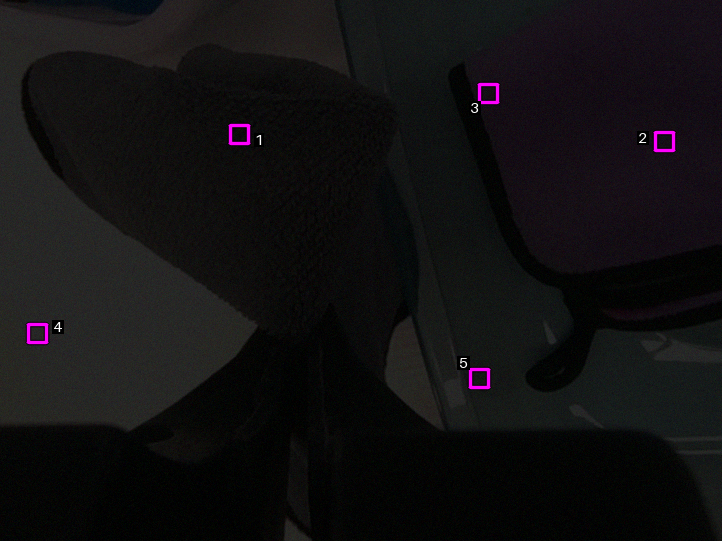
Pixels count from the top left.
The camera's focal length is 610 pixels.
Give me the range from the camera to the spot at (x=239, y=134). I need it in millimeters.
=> 122 mm
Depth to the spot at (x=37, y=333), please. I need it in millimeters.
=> 383 mm
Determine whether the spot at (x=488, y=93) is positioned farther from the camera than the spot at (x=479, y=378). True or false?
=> false
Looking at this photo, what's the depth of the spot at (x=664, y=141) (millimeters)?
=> 254 mm
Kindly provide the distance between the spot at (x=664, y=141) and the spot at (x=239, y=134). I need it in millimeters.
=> 201 mm
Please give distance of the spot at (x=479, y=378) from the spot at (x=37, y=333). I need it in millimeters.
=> 277 mm
